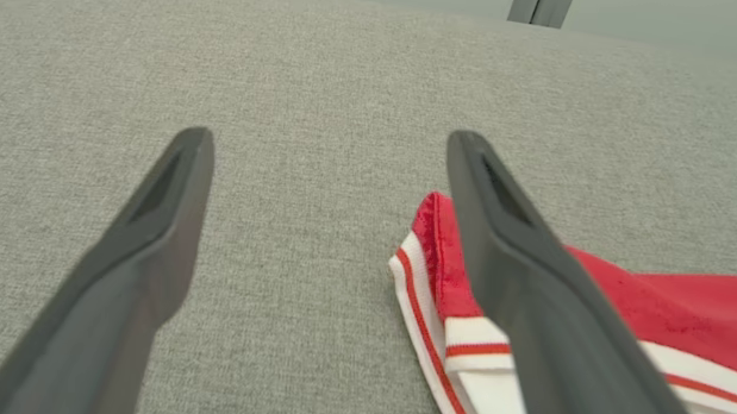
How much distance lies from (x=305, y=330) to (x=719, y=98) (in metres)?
0.348

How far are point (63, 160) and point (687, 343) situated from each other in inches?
10.79

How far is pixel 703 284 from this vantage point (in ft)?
0.856

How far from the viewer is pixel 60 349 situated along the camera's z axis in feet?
0.209

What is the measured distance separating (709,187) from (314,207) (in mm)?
214

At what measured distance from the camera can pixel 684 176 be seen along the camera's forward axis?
0.329 meters

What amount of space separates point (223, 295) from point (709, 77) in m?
0.398

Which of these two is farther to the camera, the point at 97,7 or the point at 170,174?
the point at 97,7

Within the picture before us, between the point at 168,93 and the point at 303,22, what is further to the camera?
the point at 303,22

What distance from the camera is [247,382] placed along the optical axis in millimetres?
206

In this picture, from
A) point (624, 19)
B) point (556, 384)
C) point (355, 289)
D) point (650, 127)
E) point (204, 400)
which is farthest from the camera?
point (624, 19)

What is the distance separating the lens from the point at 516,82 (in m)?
0.379

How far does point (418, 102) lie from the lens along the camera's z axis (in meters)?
0.338

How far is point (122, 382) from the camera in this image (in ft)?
0.228

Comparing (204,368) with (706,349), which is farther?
(706,349)

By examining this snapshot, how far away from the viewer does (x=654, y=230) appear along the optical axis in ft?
0.960

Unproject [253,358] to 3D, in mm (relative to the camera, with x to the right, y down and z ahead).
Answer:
(-41, 53, 212)

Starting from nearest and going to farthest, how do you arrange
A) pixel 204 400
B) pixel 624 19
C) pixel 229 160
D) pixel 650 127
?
pixel 204 400 → pixel 229 160 → pixel 650 127 → pixel 624 19

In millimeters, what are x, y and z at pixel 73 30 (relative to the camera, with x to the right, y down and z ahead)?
(-191, -113, 348)

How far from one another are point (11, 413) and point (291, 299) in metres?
0.174

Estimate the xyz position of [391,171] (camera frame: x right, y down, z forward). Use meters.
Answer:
(0.011, -0.018, 0.291)

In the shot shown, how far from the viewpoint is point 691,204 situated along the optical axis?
31.3cm
